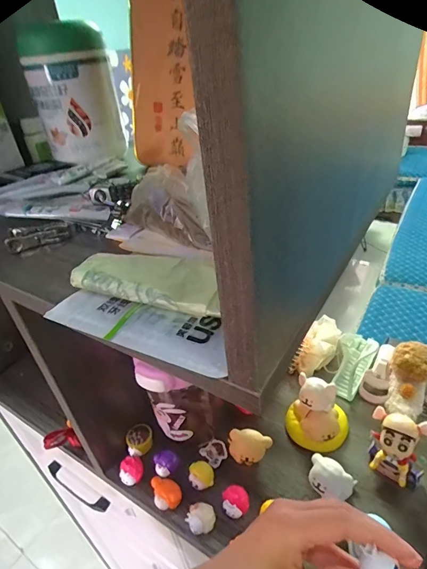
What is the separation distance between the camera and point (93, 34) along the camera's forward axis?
16.88 inches

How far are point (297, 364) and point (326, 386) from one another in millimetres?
100

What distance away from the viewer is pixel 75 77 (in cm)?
45.2

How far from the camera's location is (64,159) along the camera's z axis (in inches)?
19.64

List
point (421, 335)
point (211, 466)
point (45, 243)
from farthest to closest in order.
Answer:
point (421, 335), point (211, 466), point (45, 243)

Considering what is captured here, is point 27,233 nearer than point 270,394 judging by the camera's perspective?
Yes

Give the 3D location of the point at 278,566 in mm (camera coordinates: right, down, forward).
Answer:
(41, 177, 225)

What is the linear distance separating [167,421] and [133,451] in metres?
0.071

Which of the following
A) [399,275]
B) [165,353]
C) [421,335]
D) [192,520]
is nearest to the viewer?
[165,353]

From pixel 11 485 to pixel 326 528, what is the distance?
179.2cm

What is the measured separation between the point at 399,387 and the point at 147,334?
38.8 cm

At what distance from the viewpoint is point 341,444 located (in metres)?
0.435

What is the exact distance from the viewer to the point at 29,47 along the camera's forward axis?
0.429 metres

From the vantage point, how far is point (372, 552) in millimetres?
223

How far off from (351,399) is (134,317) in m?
0.379

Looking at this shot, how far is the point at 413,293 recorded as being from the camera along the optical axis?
164.0 cm

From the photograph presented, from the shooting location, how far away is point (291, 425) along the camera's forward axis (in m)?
0.451

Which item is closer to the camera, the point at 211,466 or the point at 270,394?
the point at 211,466

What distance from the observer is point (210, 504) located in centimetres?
38.2

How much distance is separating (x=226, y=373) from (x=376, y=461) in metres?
0.324

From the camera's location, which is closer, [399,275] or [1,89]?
[1,89]

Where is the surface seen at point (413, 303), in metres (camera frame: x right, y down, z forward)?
(0.878, 0.085, 1.567)

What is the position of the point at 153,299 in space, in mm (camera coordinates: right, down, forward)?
(-37, 9, 219)
